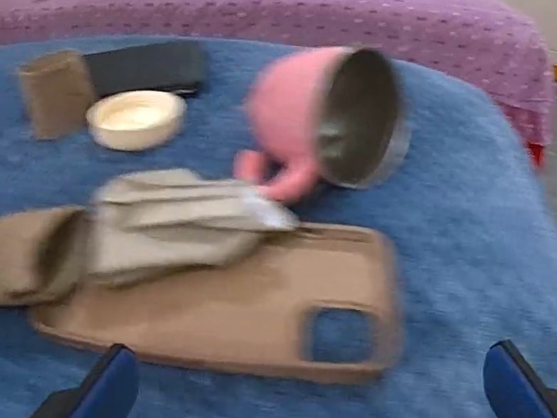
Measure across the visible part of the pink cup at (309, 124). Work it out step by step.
Actual size ≈ 9.0 cm
Edges: (254, 135), (403, 106)
Apparent size = √((403 - 254)² + (135 - 106)²) = 152 px
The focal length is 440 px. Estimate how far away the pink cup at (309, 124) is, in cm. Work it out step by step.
Depth = focal length × actual size / apparent size = 440 × 9.0 / 152 = 26.1 cm
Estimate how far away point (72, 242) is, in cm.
16.6
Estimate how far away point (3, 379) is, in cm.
13.4
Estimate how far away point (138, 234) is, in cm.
17.7
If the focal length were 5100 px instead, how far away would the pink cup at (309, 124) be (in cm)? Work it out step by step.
Depth = focal length × actual size / apparent size = 5100 × 9.0 / 152 = 302.0 cm
